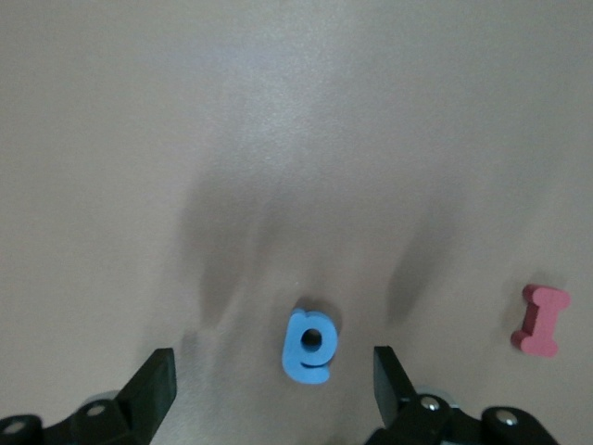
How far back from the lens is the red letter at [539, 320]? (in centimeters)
It's about 16.2 centimeters away.
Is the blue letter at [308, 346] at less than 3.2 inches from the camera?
no
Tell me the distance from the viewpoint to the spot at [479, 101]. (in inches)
I'd say 6.3 inches.
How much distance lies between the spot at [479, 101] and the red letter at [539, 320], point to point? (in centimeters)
approx 10.3 centimeters
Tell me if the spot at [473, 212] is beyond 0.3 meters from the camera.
no
